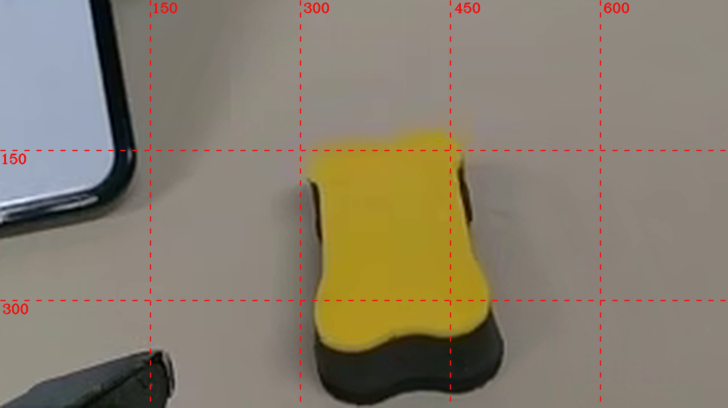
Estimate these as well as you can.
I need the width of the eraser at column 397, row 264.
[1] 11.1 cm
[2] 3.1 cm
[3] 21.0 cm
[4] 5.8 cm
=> 2
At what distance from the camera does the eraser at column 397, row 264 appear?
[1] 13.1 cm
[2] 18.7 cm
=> 2
